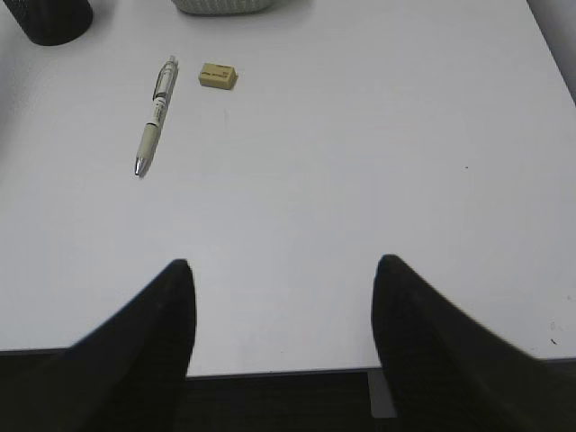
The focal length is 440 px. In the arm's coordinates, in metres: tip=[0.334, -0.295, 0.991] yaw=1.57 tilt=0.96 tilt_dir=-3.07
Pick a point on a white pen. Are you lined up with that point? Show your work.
White pen: at (168, 72)
Spot straight below the gripper: (314, 389)
Offset right in the picture ≈ -0.132 m
Offset up in the picture ≈ 0.301 m
Picture right, in the arm's axes = (cos(yaw), sin(yaw)) = (cos(1.57), sin(1.57)) = (0.001, 1.000)
Picture up, in the arm's axes = (-sin(yaw), cos(yaw)) = (-1.000, 0.001)
Move = offset right × picture right + offset up × picture up = -0.132 × (0.001, 1.000) + 0.301 × (-1.000, 0.001) = (-0.301, -0.132) m
Goal = tip + move = (0.334, -0.295) + (-0.301, -0.132) = (0.033, -0.427) m
Distance to move = √((-0.301)² + (-0.132)²) = 0.329 m
Lined up (within 0.02 m)? 0.329 ≥ 0.02, so no
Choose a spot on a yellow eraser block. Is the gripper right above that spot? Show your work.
Yellow eraser block: at (214, 76)
Spot straight below the gripper: (314, 389)
Offset right in the picture ≈ -0.082 m
Offset up in the picture ≈ 0.282 m
Picture right, in the arm's axes = (cos(yaw), sin(yaw)) = (cos(1.57), sin(1.57)) = (0.001, 1.000)
Picture up, in the arm's axes = (-sin(yaw), cos(yaw)) = (-1.000, 0.001)
Move = offset right × picture right + offset up × picture up = -0.082 × (0.001, 1.000) + 0.282 × (-1.000, 0.001) = (-0.282, -0.082) m
Goal = tip + move = (0.334, -0.295) + (-0.282, -0.082) = (0.052, -0.377) m
Distance to move = √((-0.282)² + (-0.082)²) = 0.294 m
Lined up (within 0.02 m)? 0.294 ≥ 0.02, so no
